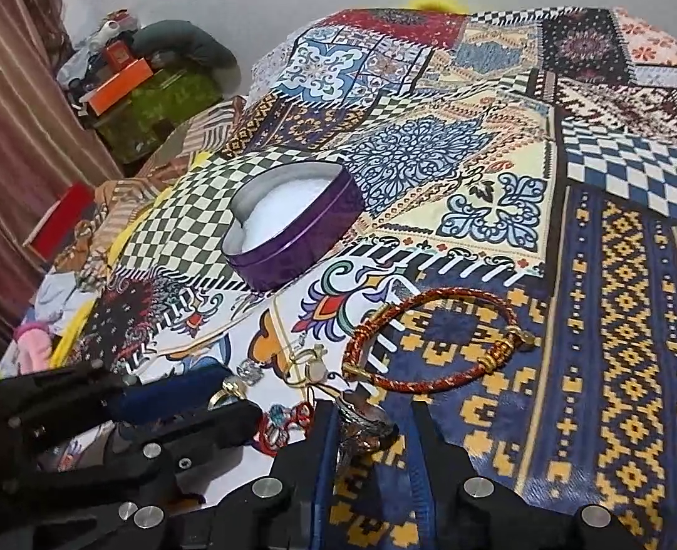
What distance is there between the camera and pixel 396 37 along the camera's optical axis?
22.18 inches

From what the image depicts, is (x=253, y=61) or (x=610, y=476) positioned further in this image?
(x=253, y=61)

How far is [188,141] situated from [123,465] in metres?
1.122

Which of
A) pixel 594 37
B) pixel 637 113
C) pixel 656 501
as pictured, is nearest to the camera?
pixel 656 501

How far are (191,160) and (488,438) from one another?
1.050 meters

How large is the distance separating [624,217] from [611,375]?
0.109 m

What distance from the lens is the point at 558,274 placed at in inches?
6.31

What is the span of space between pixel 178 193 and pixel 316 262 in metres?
0.239

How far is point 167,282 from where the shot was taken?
12.20 inches

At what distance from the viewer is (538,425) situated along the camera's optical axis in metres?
0.108

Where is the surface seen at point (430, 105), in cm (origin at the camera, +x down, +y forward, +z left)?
(-16.8, 34.7, -8.6)

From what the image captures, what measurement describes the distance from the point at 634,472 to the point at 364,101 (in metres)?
0.504

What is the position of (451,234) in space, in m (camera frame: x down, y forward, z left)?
(-0.021, 0.189, -0.056)

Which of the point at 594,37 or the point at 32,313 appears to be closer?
the point at 594,37

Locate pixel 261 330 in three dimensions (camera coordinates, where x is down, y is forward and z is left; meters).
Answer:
(0.027, 0.188, 0.038)

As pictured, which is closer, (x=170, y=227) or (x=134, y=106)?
(x=170, y=227)

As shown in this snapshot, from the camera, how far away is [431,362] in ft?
0.460

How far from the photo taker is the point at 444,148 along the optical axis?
0.270 m

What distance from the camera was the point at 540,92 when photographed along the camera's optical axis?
1.047 ft

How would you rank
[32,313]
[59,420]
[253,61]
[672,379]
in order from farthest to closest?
[253,61] → [32,313] → [59,420] → [672,379]

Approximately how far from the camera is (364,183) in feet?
0.943

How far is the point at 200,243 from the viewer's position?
13.33 inches

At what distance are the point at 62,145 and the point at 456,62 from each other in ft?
5.773
